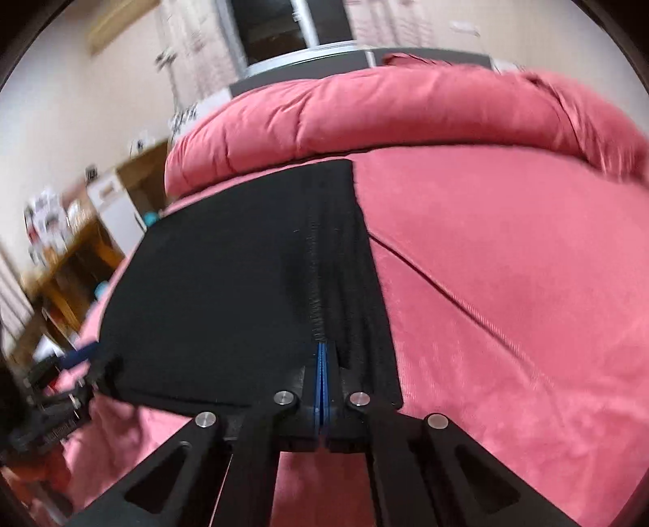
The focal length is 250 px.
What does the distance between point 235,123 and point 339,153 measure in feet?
0.833

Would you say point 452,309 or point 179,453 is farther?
point 452,309

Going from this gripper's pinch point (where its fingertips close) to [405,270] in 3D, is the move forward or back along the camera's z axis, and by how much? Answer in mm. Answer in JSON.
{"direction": "forward", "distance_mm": 71}

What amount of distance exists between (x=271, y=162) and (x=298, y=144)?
0.272ft

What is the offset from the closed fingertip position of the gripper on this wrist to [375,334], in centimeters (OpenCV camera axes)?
(3.2, -0.3, 2.6)

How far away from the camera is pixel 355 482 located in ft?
0.328

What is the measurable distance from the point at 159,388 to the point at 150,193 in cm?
236.2

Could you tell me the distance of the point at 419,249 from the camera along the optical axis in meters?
0.214

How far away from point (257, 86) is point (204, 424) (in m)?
1.843

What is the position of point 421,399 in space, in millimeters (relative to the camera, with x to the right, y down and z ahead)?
(57, 68, 126)

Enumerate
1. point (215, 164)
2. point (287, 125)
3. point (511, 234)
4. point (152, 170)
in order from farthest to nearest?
point (152, 170) > point (215, 164) > point (287, 125) > point (511, 234)

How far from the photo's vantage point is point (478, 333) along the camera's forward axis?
0.143 m

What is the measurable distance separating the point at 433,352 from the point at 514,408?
0.223 ft

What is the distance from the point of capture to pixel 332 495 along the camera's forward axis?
0.096 meters

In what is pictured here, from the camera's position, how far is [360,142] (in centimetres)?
46.3

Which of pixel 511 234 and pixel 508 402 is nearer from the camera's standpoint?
pixel 508 402

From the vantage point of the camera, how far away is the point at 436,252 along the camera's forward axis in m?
0.207

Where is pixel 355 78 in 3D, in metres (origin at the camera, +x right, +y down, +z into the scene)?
(0.074, -0.463, 0.420)

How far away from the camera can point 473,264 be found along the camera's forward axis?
186mm

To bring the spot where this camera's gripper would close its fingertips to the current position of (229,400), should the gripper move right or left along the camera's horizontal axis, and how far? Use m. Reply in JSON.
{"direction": "left", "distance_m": 0.060}

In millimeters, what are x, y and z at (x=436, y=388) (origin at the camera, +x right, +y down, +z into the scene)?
(67, 63, 127)

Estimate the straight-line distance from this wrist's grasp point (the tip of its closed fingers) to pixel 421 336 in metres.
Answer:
0.070

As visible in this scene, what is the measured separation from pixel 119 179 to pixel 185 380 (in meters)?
1.706

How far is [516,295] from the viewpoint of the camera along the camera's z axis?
6.01 inches

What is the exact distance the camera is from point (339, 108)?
0.418m

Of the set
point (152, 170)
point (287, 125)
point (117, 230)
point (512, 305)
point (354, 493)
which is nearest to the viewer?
point (354, 493)

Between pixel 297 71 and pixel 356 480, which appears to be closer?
pixel 356 480
